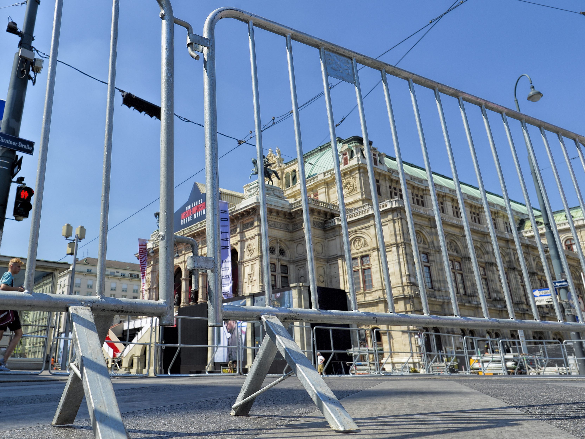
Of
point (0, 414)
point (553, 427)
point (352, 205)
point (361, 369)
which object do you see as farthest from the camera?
point (352, 205)

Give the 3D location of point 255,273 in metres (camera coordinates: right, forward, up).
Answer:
(-2.37, 27.72, -3.44)

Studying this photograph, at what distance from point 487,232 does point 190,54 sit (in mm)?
32807

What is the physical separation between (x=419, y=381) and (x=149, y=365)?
7.83 m

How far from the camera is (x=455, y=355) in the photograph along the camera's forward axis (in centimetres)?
1305

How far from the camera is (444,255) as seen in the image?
3.26 metres

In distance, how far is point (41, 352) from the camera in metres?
15.7

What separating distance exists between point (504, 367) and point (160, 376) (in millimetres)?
9852

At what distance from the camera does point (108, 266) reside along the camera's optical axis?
70562mm

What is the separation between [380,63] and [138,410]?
9.44 feet

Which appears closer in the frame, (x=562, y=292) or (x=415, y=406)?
(x=415, y=406)

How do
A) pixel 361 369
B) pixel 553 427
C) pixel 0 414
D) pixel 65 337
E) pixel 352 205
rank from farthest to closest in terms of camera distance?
pixel 352 205 > pixel 361 369 > pixel 65 337 > pixel 0 414 > pixel 553 427

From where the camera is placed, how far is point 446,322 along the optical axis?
2666mm

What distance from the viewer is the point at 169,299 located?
186 cm

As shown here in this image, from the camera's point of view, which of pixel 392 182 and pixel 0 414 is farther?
pixel 392 182

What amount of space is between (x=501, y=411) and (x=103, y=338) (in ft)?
6.06

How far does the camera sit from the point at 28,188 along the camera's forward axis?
704cm

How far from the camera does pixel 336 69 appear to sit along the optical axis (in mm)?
3158

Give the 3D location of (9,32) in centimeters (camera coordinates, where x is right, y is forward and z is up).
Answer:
(-496, 763, 327)

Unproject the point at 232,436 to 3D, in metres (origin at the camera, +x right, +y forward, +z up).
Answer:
(-0.20, 1.44, -0.72)

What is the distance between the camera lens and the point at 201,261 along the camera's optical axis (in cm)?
202

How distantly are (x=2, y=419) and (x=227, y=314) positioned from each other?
3.64 feet

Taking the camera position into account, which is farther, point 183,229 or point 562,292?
point 183,229
